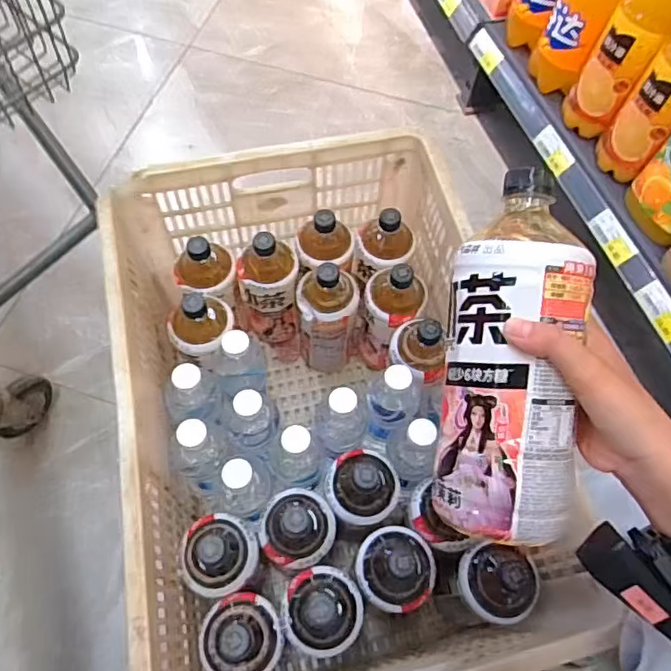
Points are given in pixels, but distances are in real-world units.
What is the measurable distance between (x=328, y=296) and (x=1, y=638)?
61.1 centimetres

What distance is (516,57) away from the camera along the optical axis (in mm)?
988

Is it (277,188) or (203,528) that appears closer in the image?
(203,528)

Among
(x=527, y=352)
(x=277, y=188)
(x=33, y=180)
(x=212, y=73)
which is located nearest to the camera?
(x=527, y=352)

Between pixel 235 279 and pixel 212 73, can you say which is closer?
pixel 235 279

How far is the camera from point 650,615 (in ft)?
1.091

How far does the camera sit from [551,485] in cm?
32.8

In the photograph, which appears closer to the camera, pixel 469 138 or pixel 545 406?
pixel 545 406

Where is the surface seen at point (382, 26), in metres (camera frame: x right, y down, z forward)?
(0.108, -0.720, 1.326)

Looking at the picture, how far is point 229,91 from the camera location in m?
1.216

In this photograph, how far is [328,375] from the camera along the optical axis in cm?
91.5

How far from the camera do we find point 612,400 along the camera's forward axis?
312 millimetres

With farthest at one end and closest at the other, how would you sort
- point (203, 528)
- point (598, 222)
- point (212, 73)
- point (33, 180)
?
point (212, 73) → point (33, 180) → point (598, 222) → point (203, 528)

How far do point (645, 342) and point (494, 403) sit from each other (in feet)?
2.361

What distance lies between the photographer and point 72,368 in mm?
902

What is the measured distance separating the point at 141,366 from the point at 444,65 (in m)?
1.000

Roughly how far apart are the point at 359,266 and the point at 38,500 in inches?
22.49

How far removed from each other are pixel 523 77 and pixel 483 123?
0.203 metres

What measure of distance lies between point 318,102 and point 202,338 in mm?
668

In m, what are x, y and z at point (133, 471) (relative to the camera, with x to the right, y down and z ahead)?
(-0.186, 0.125, 0.526)

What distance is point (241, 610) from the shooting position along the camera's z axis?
578mm

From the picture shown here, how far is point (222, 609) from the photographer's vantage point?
592mm

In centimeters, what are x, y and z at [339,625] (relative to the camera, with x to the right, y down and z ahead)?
(0.4, 29.2, 57.5)
